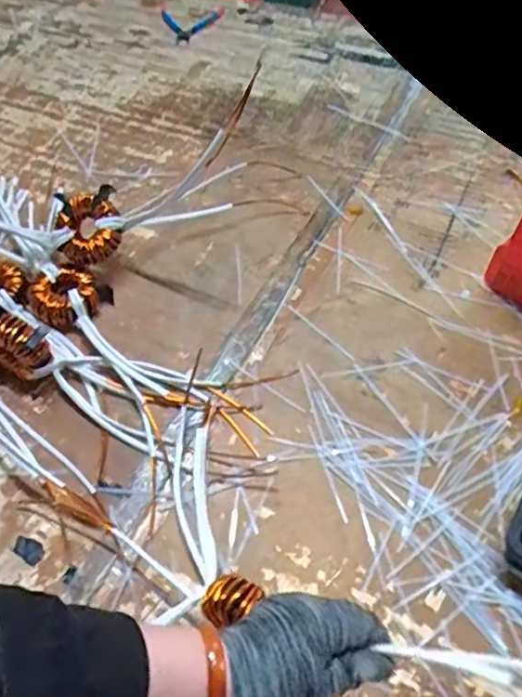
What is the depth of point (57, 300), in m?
0.75
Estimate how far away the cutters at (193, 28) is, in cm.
117.9
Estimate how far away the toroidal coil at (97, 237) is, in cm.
77.7
